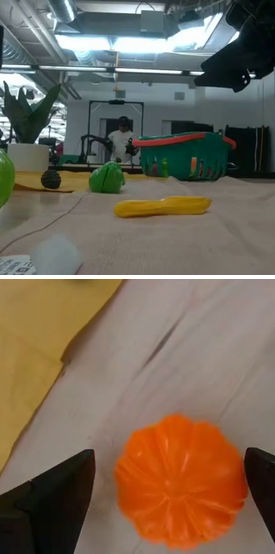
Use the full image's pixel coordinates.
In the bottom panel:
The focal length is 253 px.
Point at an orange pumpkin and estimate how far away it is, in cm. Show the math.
Position in the image: (179, 481)
Edges: (121, 510), (240, 454)
Span in the image = √((240 − 121)² + (510 − 454)²) = 132 px
True span ≈ 5.0 cm
Depth = focal length × true span / span in the image = 253 × 5.0 / 132 = 9.6 cm
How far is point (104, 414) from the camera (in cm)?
12.4
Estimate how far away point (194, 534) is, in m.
0.086
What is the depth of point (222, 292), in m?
0.115
